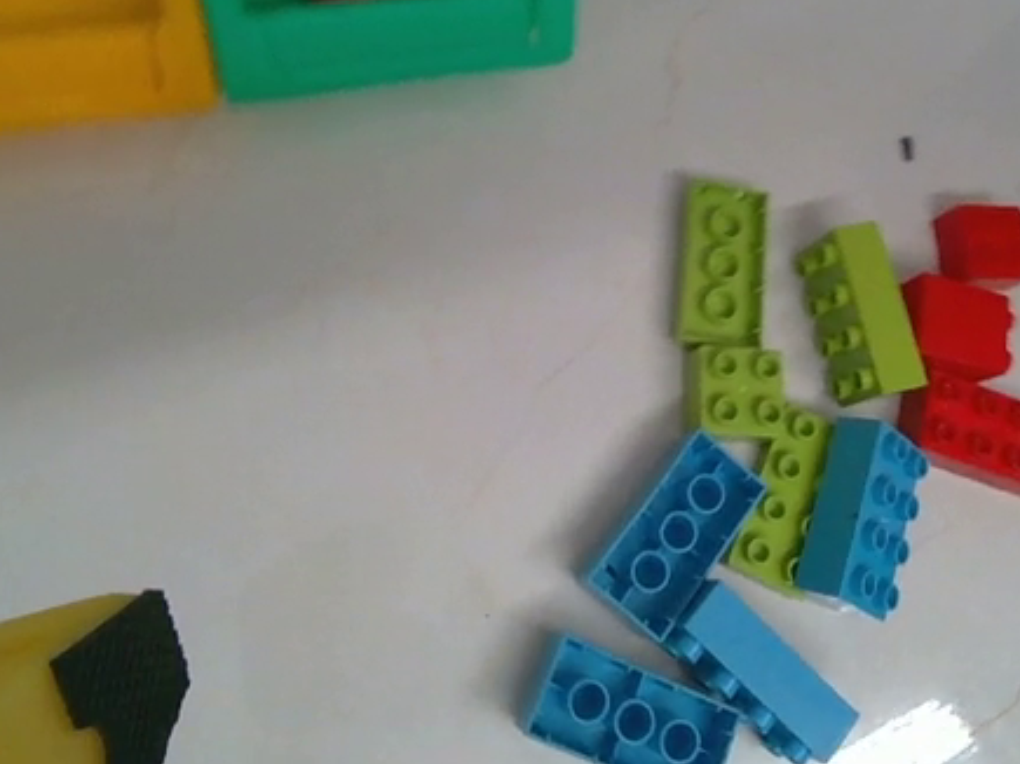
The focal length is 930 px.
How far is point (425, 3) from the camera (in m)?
0.30
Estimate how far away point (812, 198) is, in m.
0.38
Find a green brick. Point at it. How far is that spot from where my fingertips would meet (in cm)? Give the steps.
Where the fingertips would meet: pixel (628, 636), depth ~ 9.4 cm
Green brick: pixel (854, 301), depth ~ 33.4 cm
Forward = object depth - fingertip depth = 33.4 - 9.4 = 24.0 cm
Right of the fingertips ~ 8.6 cm
Down from the fingertips ~ -3.2 cm
Distance = sqrt(forward**2 + right**2 + down**2) = sqrt(24.0**2 + 8.6**2 + (-3.2)**2) = 25.7 cm
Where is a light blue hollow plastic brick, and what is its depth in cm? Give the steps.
Location: (676, 535)
Opposite edges: (622, 610), (736, 461)
Apparent size = sqrt((736 - 622)**2 + (610 - 461)**2) = 188 px
Real size ~ 6.2 cm
Distance = focal length * real size / apparent size = 930 * 6.2 / 188 = 30.7 cm
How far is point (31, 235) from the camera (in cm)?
29.5
